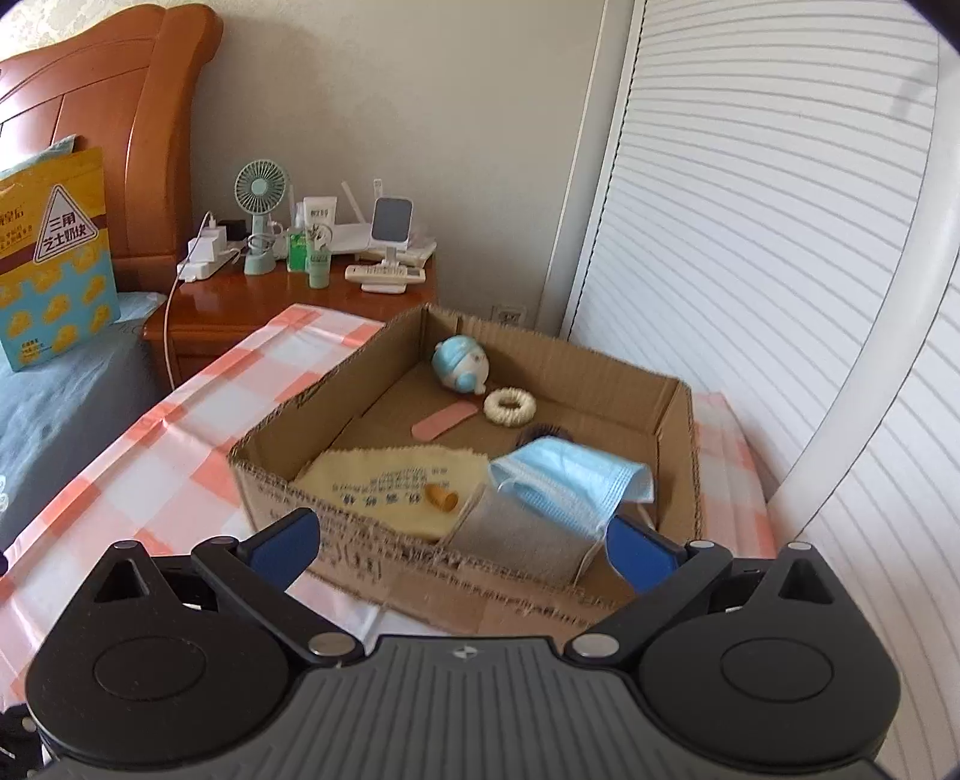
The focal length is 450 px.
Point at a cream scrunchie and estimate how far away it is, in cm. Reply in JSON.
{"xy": [510, 407], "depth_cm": 39.5}
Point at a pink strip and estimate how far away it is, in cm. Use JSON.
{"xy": [443, 420], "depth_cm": 36.5}
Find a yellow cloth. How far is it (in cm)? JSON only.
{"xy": [372, 486], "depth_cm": 29.1}
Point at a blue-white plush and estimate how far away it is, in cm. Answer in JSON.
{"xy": [459, 366], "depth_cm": 37.5}
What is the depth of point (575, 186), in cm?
87.8
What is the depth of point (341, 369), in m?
0.31
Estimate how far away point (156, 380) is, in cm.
63.1
